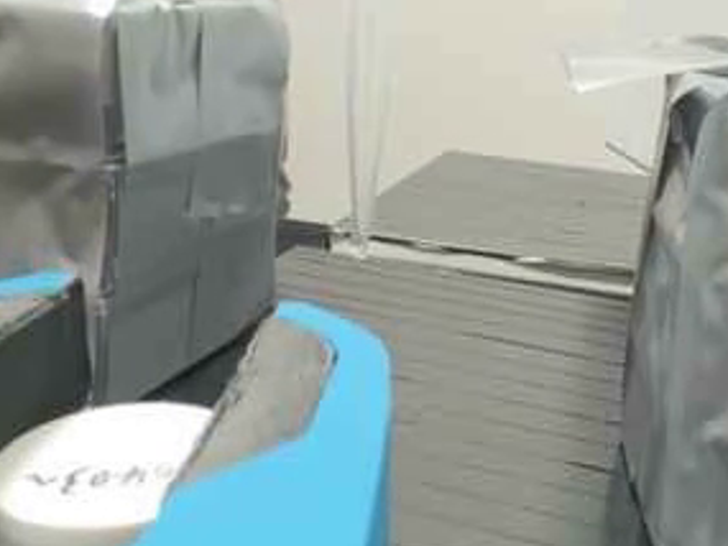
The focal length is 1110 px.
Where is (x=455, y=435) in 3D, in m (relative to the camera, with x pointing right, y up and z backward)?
(0.027, -0.047, -0.323)

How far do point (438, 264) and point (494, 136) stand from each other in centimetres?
63.6

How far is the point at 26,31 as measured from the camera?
0.291m

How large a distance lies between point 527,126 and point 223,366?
2.560ft

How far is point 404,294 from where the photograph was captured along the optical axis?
1.438 ft

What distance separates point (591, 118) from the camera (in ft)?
3.509

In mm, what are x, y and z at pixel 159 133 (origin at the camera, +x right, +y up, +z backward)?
(-55, 38, -312)

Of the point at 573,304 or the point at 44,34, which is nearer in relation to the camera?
the point at 44,34

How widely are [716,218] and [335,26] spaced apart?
95.9 centimetres

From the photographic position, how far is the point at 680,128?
0.252 metres

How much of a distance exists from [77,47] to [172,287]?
79 mm

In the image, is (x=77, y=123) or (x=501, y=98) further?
(x=501, y=98)

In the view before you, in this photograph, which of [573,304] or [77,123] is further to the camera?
[573,304]

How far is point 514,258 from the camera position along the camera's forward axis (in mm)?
507

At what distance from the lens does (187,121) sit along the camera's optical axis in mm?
325

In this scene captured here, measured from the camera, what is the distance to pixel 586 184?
2.228 feet

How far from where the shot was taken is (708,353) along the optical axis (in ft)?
0.781
